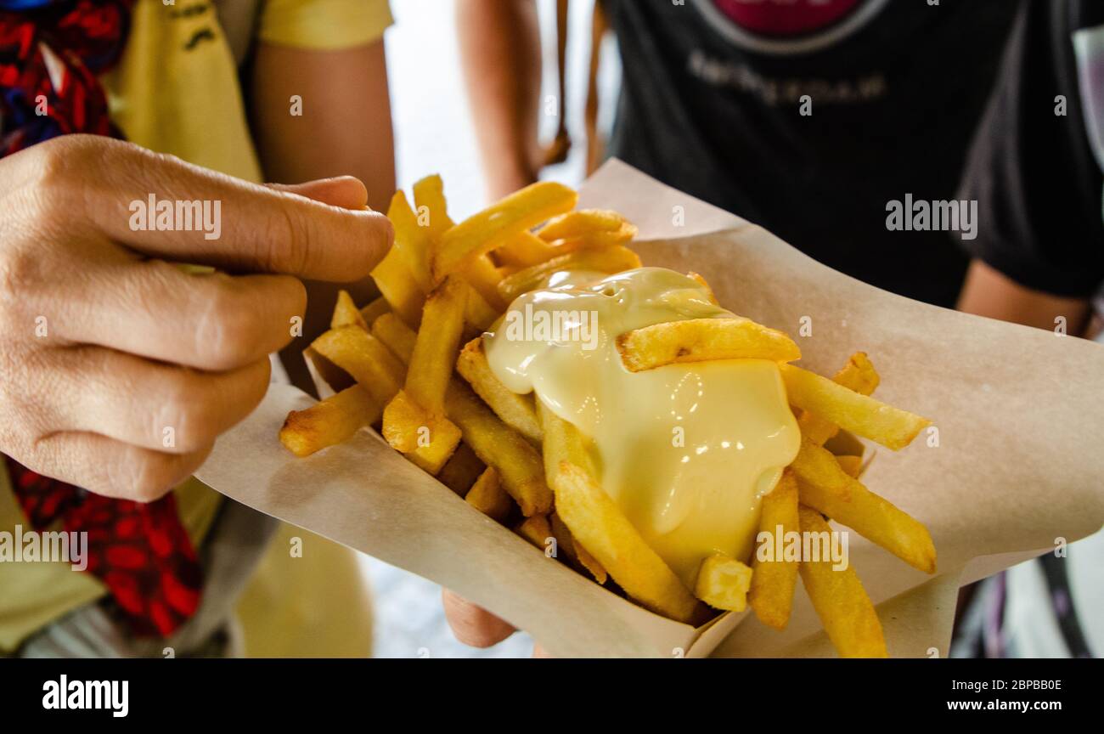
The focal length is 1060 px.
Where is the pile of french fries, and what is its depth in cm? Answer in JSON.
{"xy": [549, 454], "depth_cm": 28.2}
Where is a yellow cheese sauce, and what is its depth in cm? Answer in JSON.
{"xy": [654, 415], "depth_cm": 28.3}
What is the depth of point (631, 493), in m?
0.283
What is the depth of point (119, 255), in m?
0.239
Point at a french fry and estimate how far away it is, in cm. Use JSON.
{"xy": [430, 382], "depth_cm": 29.2}
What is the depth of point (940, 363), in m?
0.334
